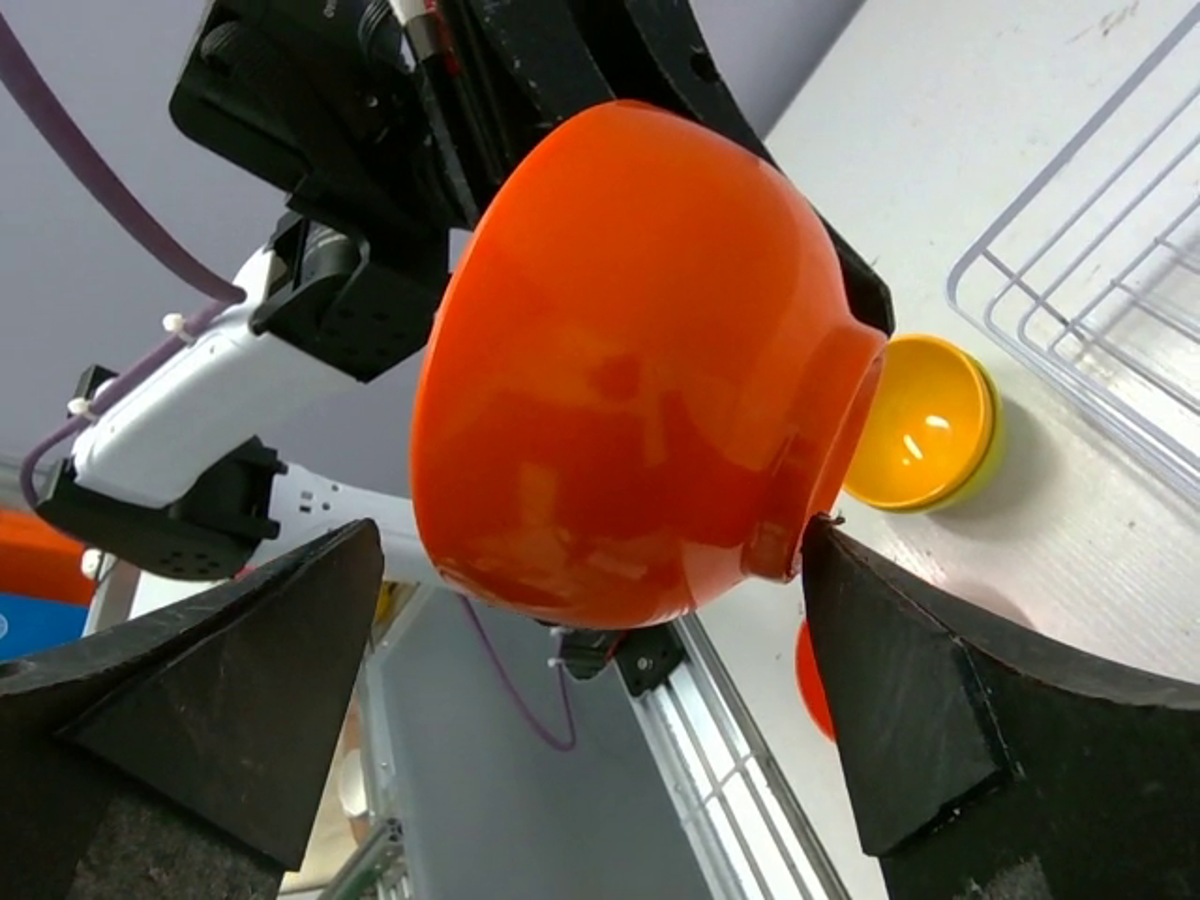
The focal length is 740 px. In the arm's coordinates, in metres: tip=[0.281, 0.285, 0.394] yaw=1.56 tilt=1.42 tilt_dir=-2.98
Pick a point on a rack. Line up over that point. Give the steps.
Rack: pixel (1090, 295)
Where the gripper would land: (1169, 707)
Error right in the image ≈ 0.029 m, after correcting for the viewing angle (in raw pixels, the point is left of the landing spot)
Error up in the image ≈ 0.242 m
Image right, in the arm's axes = (cos(yaw), sin(yaw)) = (cos(1.56), sin(1.56)) = (0.011, 1.000)
Image up, in the arm's axes = (-sin(yaw), cos(yaw)) = (-1.000, 0.011)
Move = error right × image right + error up × image up = 0.029 × (0.011, 1.000) + 0.242 × (-1.000, 0.011) = (-0.242, 0.032) m
New position = tip + move = (0.281, 0.285) + (-0.242, 0.032) = (0.039, 0.317) m
Distance to move = √((-0.242)² + 0.032²) = 0.244 m
Lined up before the move (within 0.02 m)? 0.244 ≥ 0.02, so no
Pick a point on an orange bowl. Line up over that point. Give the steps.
Orange bowl: pixel (651, 370)
Where the gripper would land: (1169, 707)
Error right in the image ≈ 0.044 m, after correcting for the viewing angle (in raw pixels, the point is left of the landing spot)
Error up in the image ≈ 0.009 m
Image right, in the arm's axes = (cos(yaw), sin(yaw)) = (cos(1.56), sin(1.56)) = (0.011, 1.000)
Image up, in the arm's axes = (-sin(yaw), cos(yaw)) = (-1.000, 0.011)
Move = error right × image right + error up × image up = 0.044 × (0.011, 1.000) + 0.009 × (-1.000, 0.011) = (-0.009, 0.044) m
New position = tip + move = (0.281, 0.285) + (-0.009, 0.044) = (0.272, 0.329) m
Distance to move = √((-0.009)² + 0.044²) = 0.045 m
Lined up before the move (within 0.02 m)? 0.045 ≥ 0.02, so no
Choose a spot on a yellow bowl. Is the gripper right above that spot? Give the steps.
Yellow bowl: pixel (930, 445)
Where the gripper would land: (1169, 707)
Error right in the image ≈ -0.080 m
Error up in the image ≈ 0.170 m
Image right, in the arm's axes = (cos(yaw), sin(yaw)) = (cos(1.56), sin(1.56)) = (0.011, 1.000)
Image up, in the arm's axes = (-sin(yaw), cos(yaw)) = (-1.000, 0.011)
Move = error right × image right + error up × image up = -0.080 × (0.011, 1.000) + 0.170 × (-1.000, 0.011) = (-0.171, -0.078) m
New position = tip + move = (0.281, 0.285) + (-0.171, -0.078) = (0.110, 0.207) m
Distance to move = √((-0.171)² + (-0.078)²) = 0.188 m
Lined up (within 0.02 m)? 0.188 ≥ 0.02, so no
